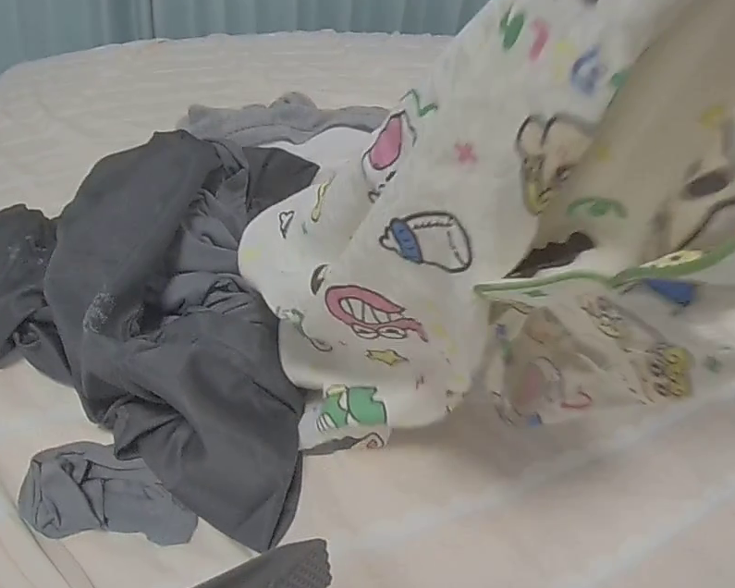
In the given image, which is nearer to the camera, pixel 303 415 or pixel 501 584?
pixel 501 584

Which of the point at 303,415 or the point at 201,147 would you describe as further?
the point at 201,147

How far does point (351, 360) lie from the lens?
0.877 ft

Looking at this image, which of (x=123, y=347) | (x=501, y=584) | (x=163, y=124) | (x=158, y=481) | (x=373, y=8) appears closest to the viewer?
(x=501, y=584)

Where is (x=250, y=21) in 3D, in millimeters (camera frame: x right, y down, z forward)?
(-381, -769, 1339)

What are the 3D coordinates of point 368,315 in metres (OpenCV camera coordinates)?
(0.000, 0.010, 0.228)

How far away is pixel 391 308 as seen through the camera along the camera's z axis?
214mm

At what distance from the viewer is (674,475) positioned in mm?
284

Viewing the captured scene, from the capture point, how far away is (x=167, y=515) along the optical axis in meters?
0.287

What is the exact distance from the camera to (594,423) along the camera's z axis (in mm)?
326

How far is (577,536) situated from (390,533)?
0.118 metres

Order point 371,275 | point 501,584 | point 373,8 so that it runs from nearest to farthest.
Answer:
point 371,275 → point 501,584 → point 373,8

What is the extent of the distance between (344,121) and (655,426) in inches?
18.06

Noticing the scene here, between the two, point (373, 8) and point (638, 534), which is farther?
point (373, 8)

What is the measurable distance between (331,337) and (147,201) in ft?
0.644

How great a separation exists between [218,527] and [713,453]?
1.167 feet

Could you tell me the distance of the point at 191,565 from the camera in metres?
0.267

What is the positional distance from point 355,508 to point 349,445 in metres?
0.045

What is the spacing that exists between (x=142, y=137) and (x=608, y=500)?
0.716 meters

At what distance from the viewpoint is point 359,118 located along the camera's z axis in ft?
1.825

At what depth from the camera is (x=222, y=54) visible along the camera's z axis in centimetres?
98.9

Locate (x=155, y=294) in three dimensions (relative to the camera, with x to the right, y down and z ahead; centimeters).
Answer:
(-15.0, 0.0, 34.7)

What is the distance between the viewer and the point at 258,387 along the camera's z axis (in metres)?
0.305
